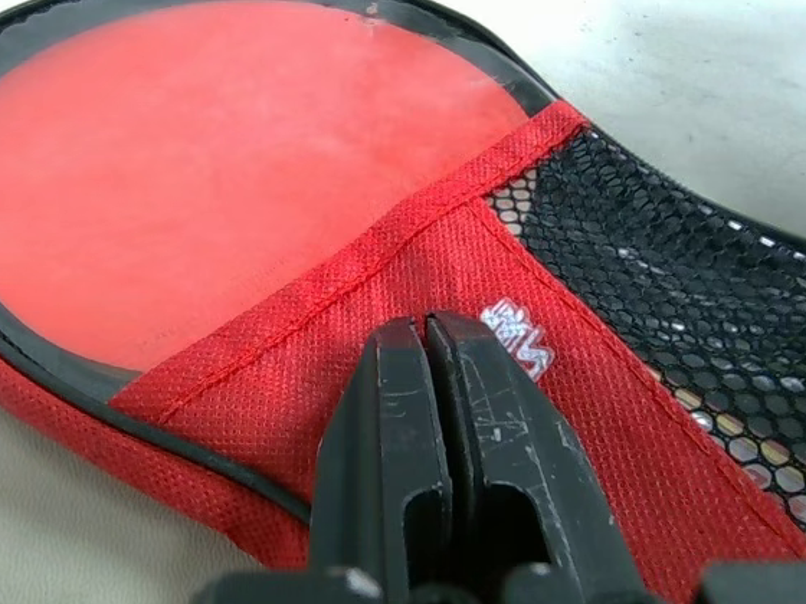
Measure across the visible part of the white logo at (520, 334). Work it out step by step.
True span ≈ 1.5 cm
Opposite edges: (495, 305), (548, 366)
Span in the image = sqrt((548 - 495)^2 + (366 - 305)^2) = 81 px
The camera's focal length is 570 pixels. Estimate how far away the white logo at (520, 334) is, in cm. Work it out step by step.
Distance from the camera = focal length * true span / span in the image = 570 * 1.5 / 81 = 10.6 cm
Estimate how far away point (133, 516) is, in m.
0.101
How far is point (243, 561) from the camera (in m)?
0.090
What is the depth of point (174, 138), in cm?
14.3
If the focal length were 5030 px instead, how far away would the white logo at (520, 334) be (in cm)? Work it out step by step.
Distance from the camera = focal length * true span / span in the image = 5030 * 1.5 / 81 = 93.1 cm
